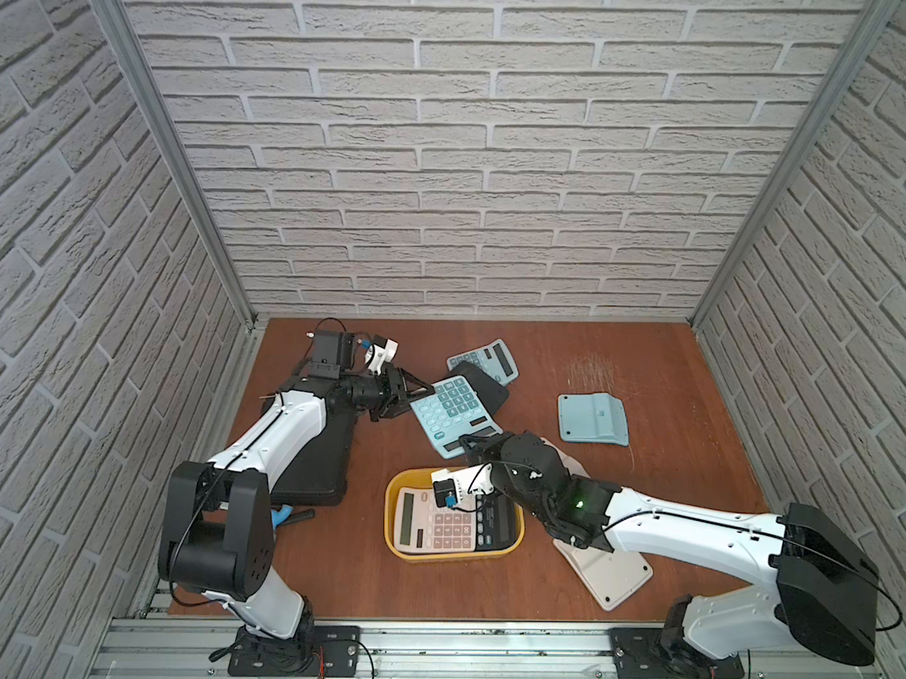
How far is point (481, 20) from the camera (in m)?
0.76
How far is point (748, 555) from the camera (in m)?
0.46
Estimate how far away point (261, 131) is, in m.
0.90
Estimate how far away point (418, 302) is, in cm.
123.8
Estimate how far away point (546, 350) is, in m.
1.16
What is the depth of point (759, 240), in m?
1.03
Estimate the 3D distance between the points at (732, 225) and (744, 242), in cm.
4.7
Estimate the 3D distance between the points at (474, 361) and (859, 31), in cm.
87.2
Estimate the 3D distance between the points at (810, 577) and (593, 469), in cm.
52.0
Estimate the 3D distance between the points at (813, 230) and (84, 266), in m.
1.24
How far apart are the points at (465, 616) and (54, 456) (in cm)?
66.2
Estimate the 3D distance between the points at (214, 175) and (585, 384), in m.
0.92
